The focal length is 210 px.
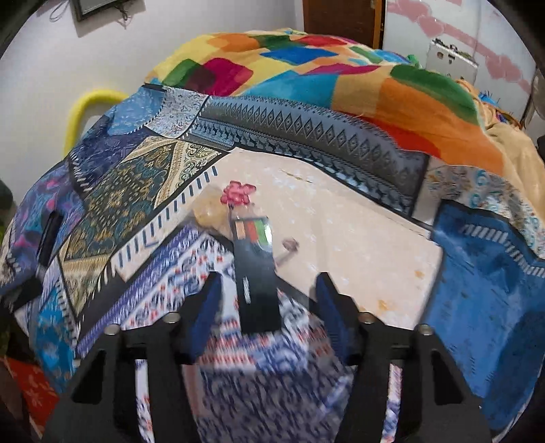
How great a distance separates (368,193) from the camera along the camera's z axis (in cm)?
22.2

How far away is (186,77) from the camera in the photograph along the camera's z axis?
370mm

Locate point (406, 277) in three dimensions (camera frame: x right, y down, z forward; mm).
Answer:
(99, 37, 121)

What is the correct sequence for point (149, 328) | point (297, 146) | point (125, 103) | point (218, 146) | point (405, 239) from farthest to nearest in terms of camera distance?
point (125, 103) > point (218, 146) > point (297, 146) > point (405, 239) > point (149, 328)

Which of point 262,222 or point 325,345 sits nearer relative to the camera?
point 325,345

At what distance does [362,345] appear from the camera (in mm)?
64

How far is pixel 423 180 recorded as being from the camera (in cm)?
16.9

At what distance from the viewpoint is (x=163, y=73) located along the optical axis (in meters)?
0.40

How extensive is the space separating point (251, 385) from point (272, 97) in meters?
0.31

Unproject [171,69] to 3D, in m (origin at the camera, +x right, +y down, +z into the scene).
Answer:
(-0.242, -0.400, 0.389)

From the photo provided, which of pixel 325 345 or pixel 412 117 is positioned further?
pixel 412 117

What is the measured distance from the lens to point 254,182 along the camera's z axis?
178 millimetres

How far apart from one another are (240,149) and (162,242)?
20.3 cm

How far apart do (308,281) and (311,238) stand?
3.2cm

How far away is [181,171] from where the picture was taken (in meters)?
0.20

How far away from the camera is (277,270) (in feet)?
0.45

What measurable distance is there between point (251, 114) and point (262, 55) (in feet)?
0.80

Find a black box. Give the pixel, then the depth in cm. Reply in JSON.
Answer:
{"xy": [255, 276], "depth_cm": 13.3}

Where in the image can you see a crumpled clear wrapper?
[213,211]
